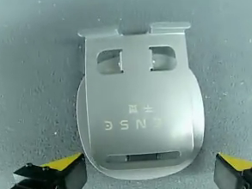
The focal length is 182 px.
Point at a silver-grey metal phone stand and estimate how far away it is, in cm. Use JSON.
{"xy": [140, 113], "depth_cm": 9.9}
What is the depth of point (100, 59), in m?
0.102
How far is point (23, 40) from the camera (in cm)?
11.7
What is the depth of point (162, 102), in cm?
10.0
